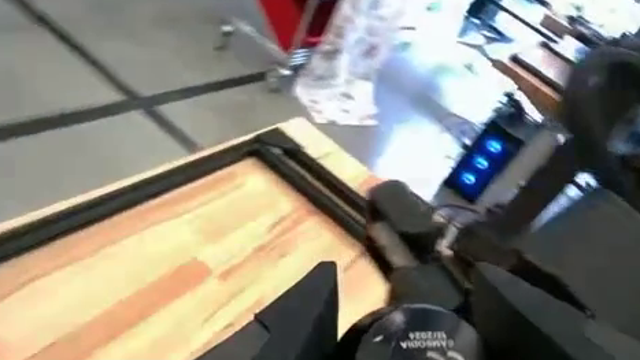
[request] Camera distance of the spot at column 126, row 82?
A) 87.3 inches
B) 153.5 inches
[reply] A) 87.3 inches
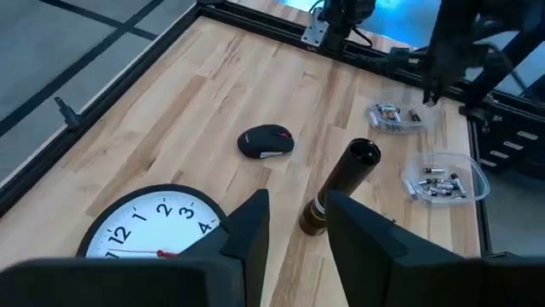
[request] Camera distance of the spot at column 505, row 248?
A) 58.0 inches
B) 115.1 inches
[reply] A) 58.0 inches
